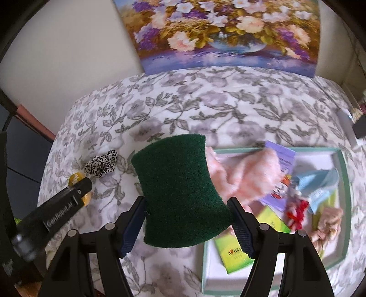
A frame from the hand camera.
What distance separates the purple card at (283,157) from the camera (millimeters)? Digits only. 183
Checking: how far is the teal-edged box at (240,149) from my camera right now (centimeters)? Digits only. 21.1
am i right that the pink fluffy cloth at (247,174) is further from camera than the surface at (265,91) No.
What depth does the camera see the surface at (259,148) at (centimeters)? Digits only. 20.4
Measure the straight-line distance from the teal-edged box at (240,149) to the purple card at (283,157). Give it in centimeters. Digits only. 7.5
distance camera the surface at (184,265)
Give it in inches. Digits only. 7.3
